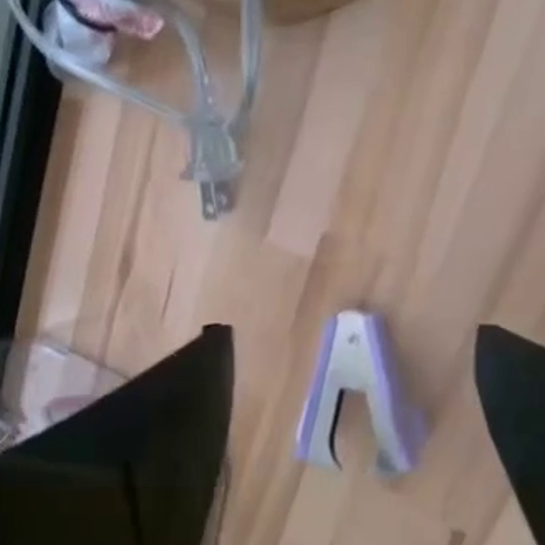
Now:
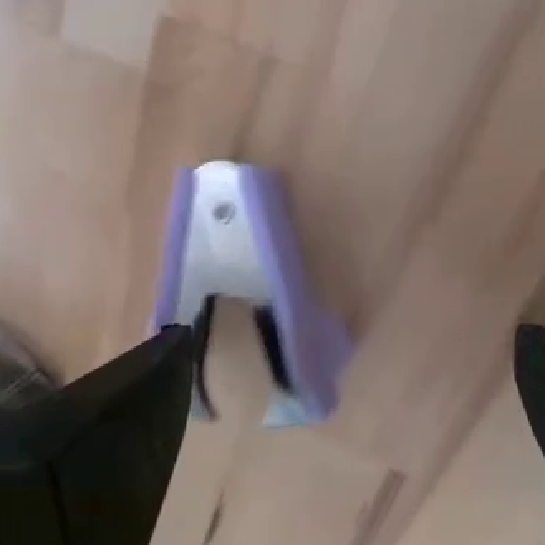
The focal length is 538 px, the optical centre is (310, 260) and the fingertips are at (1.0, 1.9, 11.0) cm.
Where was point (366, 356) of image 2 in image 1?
[436, 440]
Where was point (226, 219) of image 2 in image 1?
[354, 343]
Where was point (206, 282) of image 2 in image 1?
[339, 381]
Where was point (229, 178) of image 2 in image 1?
[357, 319]
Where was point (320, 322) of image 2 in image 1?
[408, 410]
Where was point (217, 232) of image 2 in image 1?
[349, 350]
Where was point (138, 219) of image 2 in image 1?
[295, 346]
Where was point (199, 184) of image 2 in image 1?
[339, 323]
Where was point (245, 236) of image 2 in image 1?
[365, 352]
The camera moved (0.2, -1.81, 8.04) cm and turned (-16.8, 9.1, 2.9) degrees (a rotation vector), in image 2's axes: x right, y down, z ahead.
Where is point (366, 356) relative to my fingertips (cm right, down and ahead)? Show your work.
Match in image 1: (436, 440)
Lens distortion: small
Corrected for the turn = (436, 440) rotated by (16.8, -9.1, -2.9) degrees = (348, 270)
Disparity in y = 270 - 356 = -86 px
Pixels from centre = 270 - 260 = 10 px
Depth = (focal length * move down - pixels from centre * move ahead) / disparity = (538 * (-1.81) - 10 * 8.04) / (-86) = (-973.78 - 80.4) / (-86) = -1054.18 / (-86) = 12.3 cm
Right of the camera = (x - centre x) * depth / focal length = (366 - 310) * 12.3 / 538 = 1.3 cm
Down from the camera = (y - centre y) * depth / focal length = (356 - 260) * 12.3 / 538 = 2.2 cm
From the fingertips = (right, down, depth) - fingertips = (1.3, 2.2, 12.3) - (1.0, 1.9, 11.0) = (0.3, 0.3, 1.3) cm
Between the fingers? maybe
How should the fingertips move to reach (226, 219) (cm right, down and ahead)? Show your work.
Match in image 1: (354, 343)
Lens distortion: small
Corrected for the turn = (354, 343) rotated by (16.8, -9.1, -2.9) degrees = (268, 184)
Disparity in x = 268 - 226 = 42 px
Pixels from centre = 268 - 310 = -42 px
Depth = (focal length * move right - pixels from centre * move ahead) / disparity = (538 * 0.2 - (-42) * 8.04) / 42 = (107.6 - (-337.68)) / 42 = 445.28 / 42 = 10.6 cm
Right of the camera = (x - centre x) * depth / focal length = (226 - 310) * 10.6 / 538 = -1.7 cm
Down from the camera = (y - centre y) * depth / focal length = (219 - 260) * 10.6 / 538 = -0.8 cm
From the fingertips = (right, down, depth) - fingertips = (-1.7, -0.8, 10.6) - (1.0, 1.9, 11.0) = (-2.7, -2.7, -0.4) cm
Between the fingers? no
